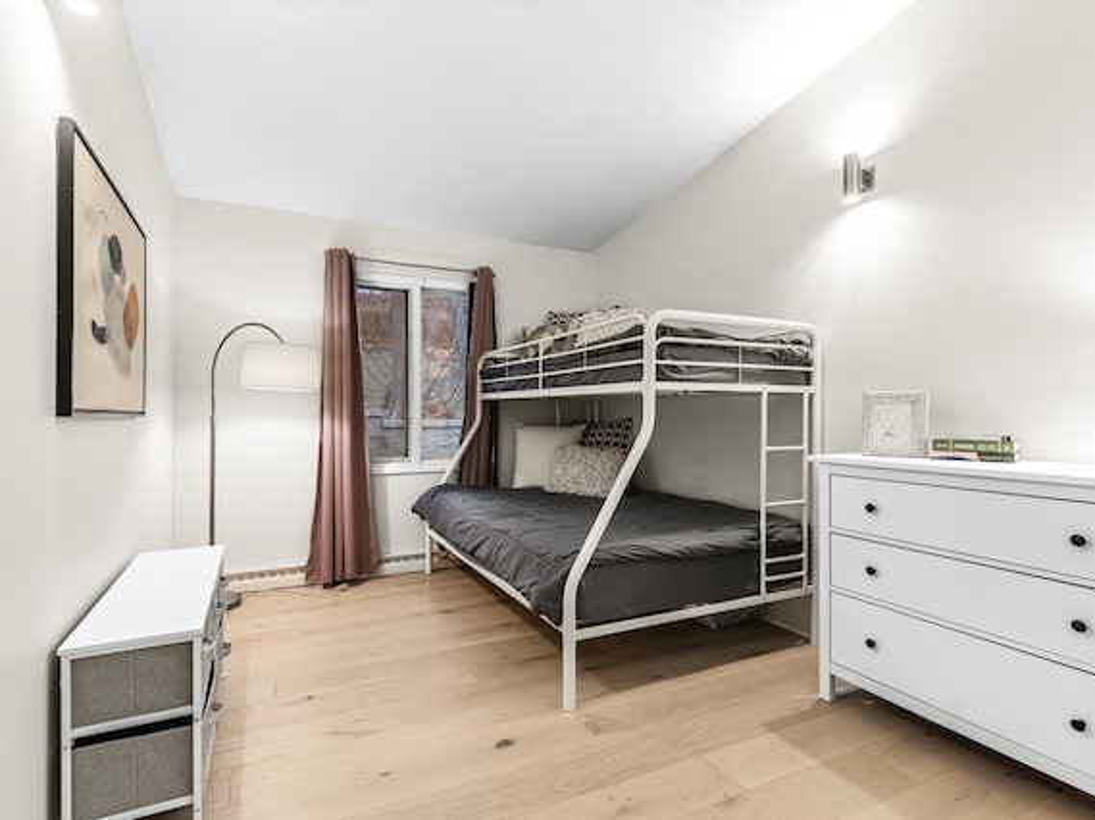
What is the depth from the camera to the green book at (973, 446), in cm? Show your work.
Edges: (930, 447), (1016, 444)
Real size across the view ≈ 27.9 cm
Apparent size = √((1016 - 930)² + (447 - 444)²) = 86 px
Focal length ≈ 560 px
Depth = focal length × real size / apparent size = 560 × 27.9 / 86 = 181.7 cm
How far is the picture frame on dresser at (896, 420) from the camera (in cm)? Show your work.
Edges: (862, 424), (929, 424)
Real size across the view ≈ 25.7 cm
Apparent size = 929 - 862 = 67 px
Depth = focal length × real size / apparent size = 560 × 25.7 / 67 = 214.8 cm
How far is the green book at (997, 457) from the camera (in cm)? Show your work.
Edges: (978, 456), (1017, 458)
Real size across the view ≈ 12.6 cm
Apparent size = √((1017 - 978)² + (458 - 456)²) = 39 px
Depth = focal length × real size / apparent size = 560 × 12.6 / 39 = 180.9 cm
